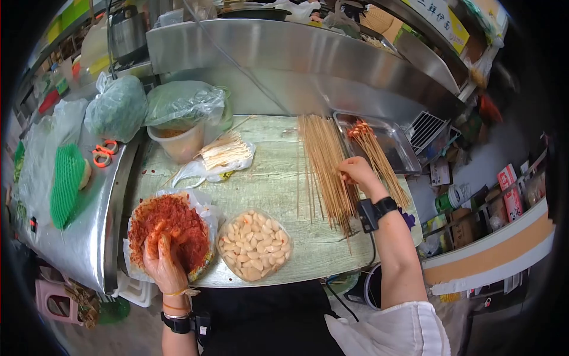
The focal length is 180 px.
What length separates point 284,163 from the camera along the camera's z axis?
54.8 centimetres

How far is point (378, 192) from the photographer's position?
35.8 cm

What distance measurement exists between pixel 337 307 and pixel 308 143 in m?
0.84

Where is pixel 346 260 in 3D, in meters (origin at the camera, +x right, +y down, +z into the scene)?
(0.175, 0.223, 0.434)

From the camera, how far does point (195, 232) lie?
1.209ft

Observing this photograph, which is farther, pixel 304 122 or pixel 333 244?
pixel 304 122

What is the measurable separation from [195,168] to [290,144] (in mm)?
311

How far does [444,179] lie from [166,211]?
2819 millimetres

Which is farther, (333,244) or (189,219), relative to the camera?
(333,244)

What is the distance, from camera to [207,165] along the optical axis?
1.501 ft

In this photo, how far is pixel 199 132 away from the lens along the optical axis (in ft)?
1.39

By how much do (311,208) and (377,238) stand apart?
0.669ft

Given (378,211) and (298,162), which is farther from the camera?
(298,162)

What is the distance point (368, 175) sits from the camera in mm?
387

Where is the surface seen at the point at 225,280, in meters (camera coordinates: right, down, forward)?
(-0.129, 0.234, 0.357)

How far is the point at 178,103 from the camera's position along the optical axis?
0.34 metres

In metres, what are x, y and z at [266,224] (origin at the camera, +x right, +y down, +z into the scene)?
(-0.031, 0.097, 0.373)

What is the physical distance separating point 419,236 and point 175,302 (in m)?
0.75

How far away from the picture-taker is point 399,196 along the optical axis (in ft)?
1.55

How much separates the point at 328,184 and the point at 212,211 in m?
0.33

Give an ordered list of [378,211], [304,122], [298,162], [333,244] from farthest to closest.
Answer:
[304,122]
[298,162]
[333,244]
[378,211]

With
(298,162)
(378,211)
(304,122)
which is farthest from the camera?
(304,122)

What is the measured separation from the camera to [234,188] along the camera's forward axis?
18.80 inches
